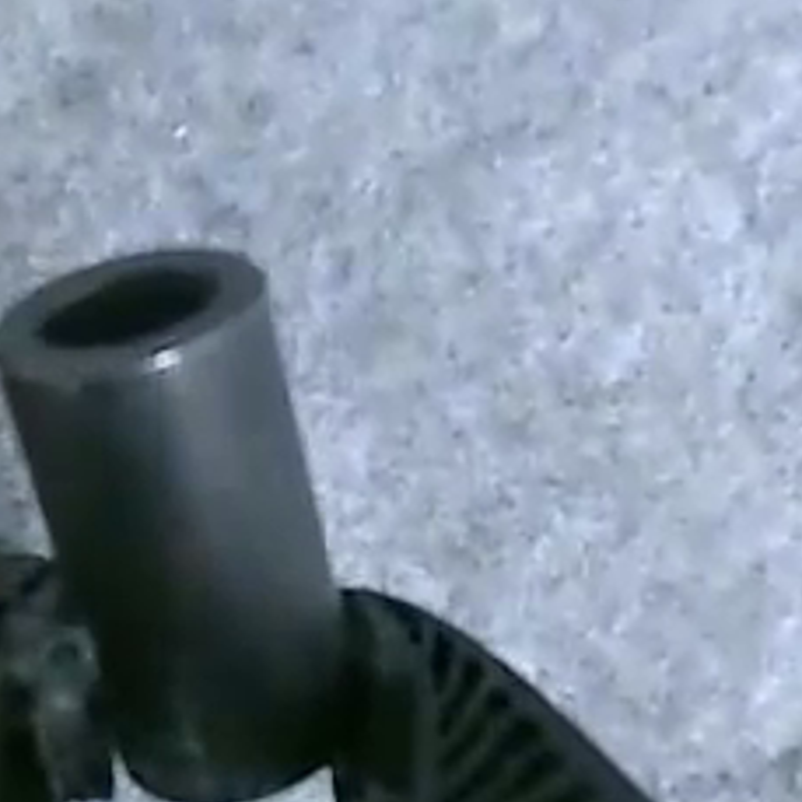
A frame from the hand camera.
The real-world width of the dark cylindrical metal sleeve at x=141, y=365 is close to 1.8 cm.
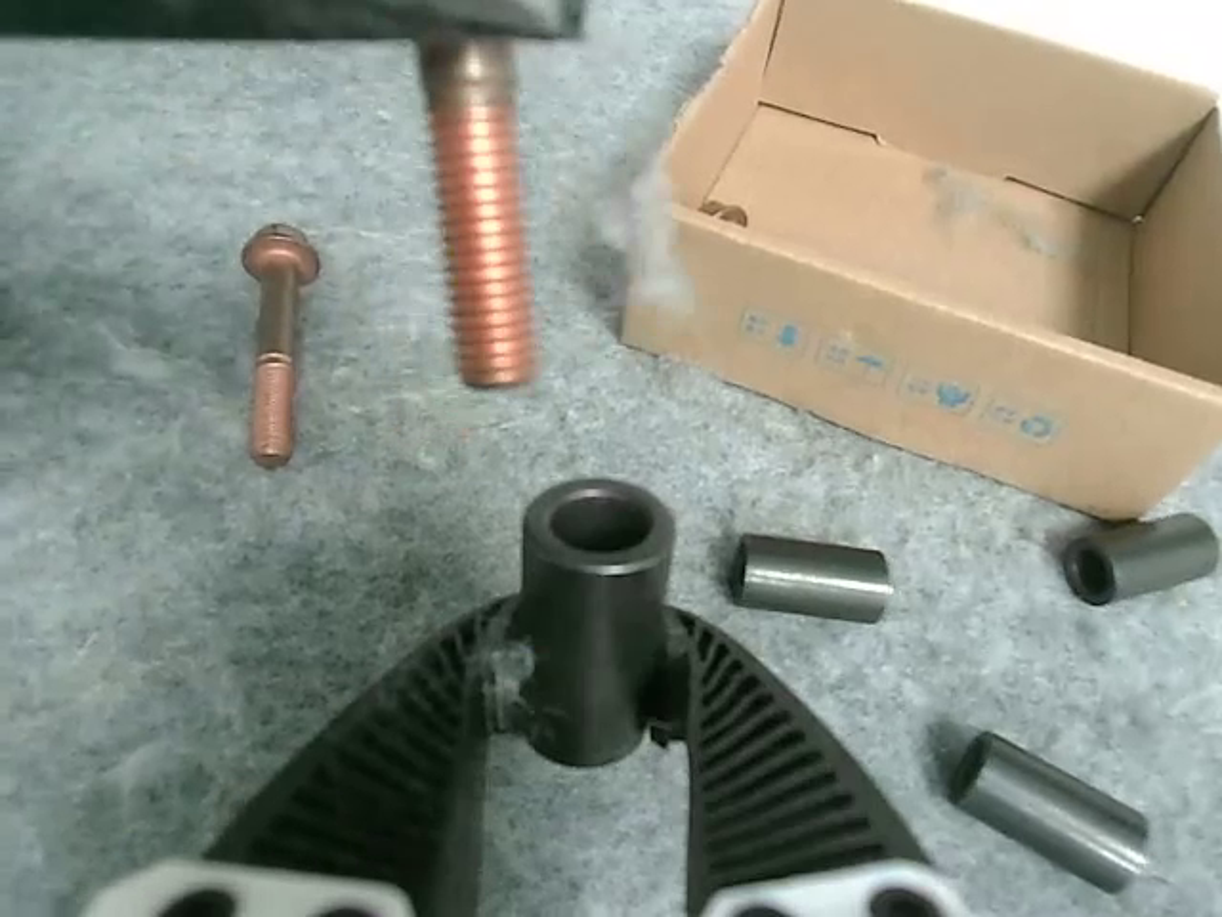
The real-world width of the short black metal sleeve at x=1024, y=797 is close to 1.7 cm.
